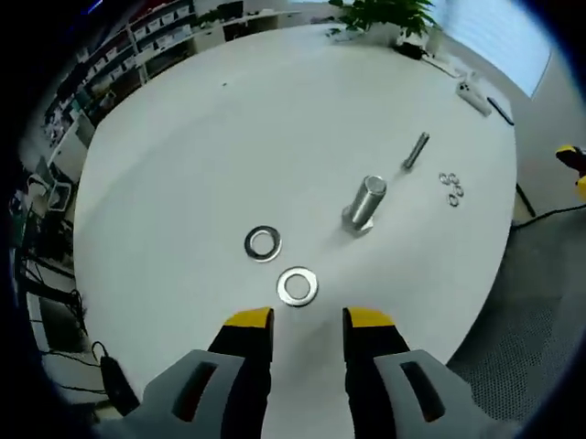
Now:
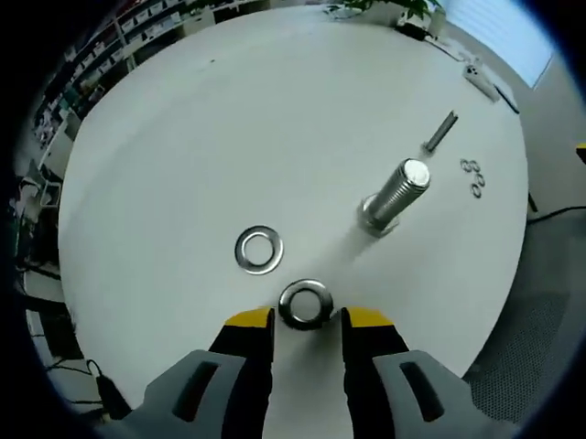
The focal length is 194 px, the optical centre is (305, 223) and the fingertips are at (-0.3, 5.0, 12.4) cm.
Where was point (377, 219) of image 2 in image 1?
[354, 221]
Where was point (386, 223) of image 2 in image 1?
[362, 225]
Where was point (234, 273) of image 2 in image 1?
[243, 262]
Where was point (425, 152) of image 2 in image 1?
[403, 169]
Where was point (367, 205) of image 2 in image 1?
[347, 210]
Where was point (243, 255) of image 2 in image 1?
[250, 247]
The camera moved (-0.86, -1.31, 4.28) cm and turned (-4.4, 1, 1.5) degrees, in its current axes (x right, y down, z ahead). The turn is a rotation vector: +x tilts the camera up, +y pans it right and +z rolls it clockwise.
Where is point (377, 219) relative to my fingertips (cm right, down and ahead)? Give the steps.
Same point in image 1: (354, 221)
Lens distortion: too large to triangulate
Depth by eye ≈ 13.0 cm
Right of the camera ≈ 5.1 cm
Down from the camera ≈ -0.3 cm
Offset = (right, down, depth) − fingertips = (5.1, -0.3, 13.0) − (-0.3, 5.0, 12.4) = (5.4, -5.3, 0.6) cm
Between the fingers? no
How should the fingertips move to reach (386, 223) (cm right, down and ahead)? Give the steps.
Same point in image 1: (362, 225)
Lens distortion: too large to triangulate
Depth by eye ≈ 13.2 cm
Right of the camera ≈ 5.9 cm
Down from the camera ≈ 0.0 cm
Offset = (right, down, depth) − fingertips = (5.9, 0.0, 13.2) − (-0.3, 5.0, 12.4) = (6.2, -5.0, 0.8) cm
Between the fingers? no
